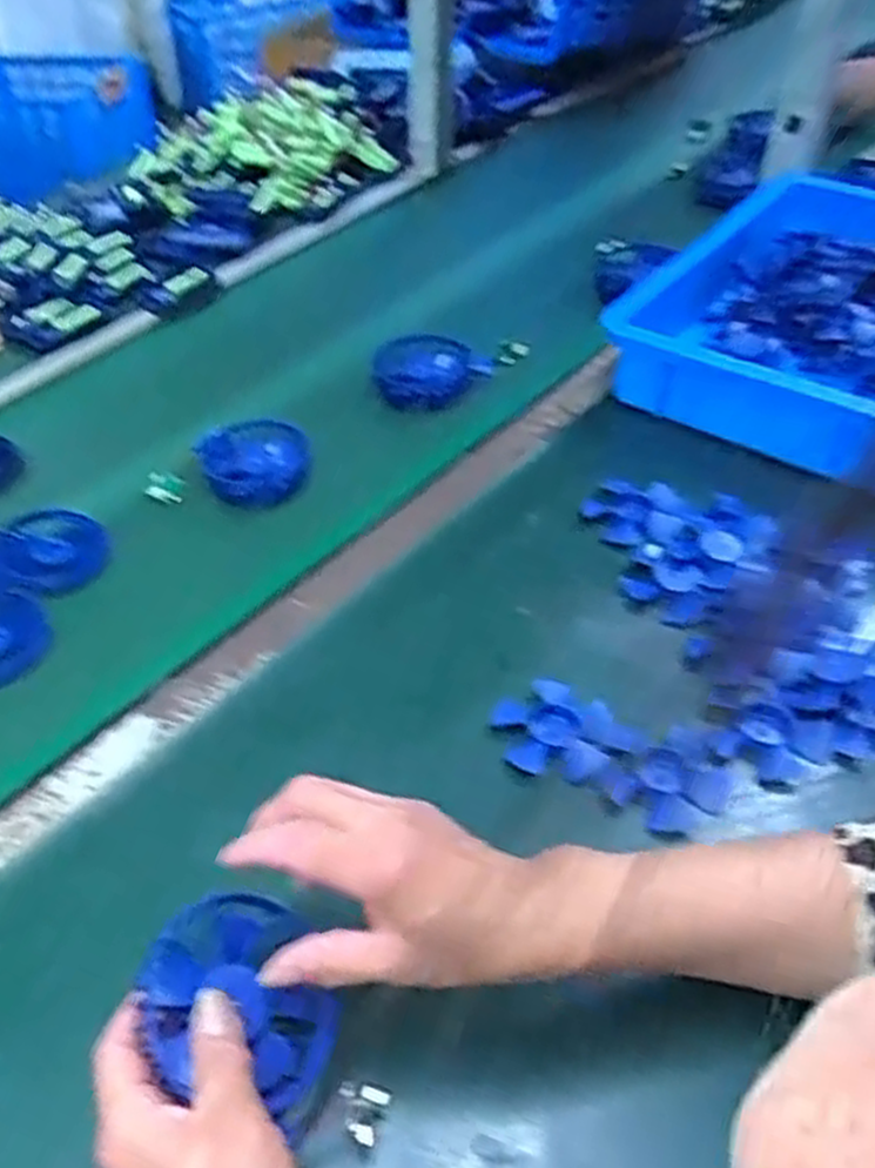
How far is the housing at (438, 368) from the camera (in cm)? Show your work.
Endpoints: (370, 369), (493, 369)
Physical size ≈ 11.5 cm
Size in the image = 493 − 370 = 123 px
Focal length ≈ 940 px
Distance = focal length × physical size ÷ size in the image = 940 × 11.5 ÷ 123 = 87.9 cm
